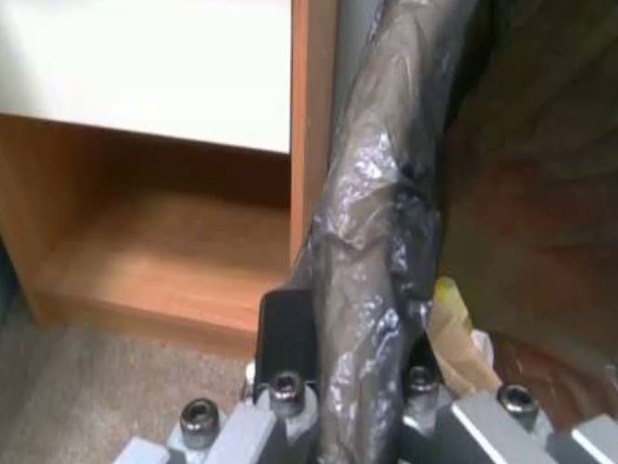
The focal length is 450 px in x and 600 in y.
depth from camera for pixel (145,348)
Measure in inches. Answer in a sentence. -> Seen from the camera, pixel (145,348) lies at a depth of 24.2 in.
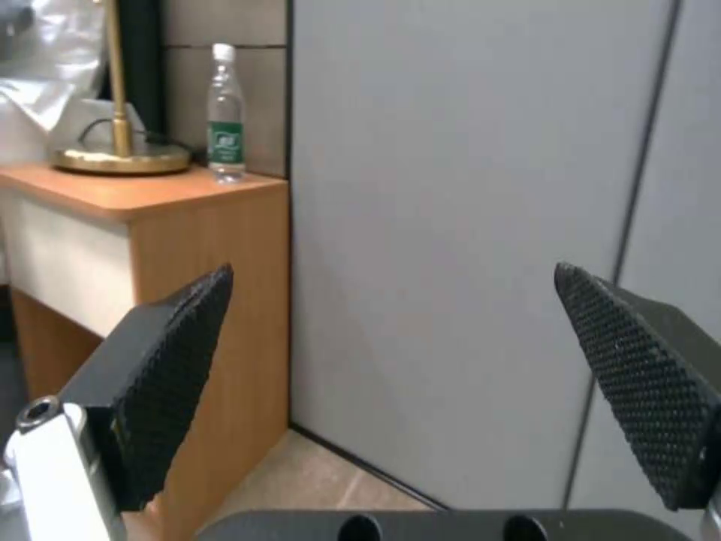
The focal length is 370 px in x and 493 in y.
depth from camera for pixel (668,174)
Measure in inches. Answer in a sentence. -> Seen from the camera, pixel (668,174) lies at a depth of 16.4 in.
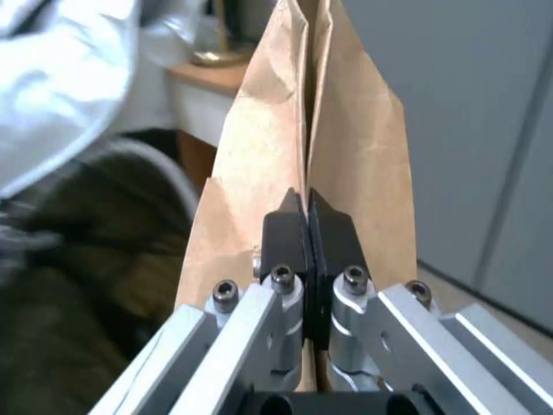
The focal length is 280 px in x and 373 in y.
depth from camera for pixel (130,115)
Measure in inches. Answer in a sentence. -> Seen from the camera, pixel (130,115) lies at a depth of 34.5 in.
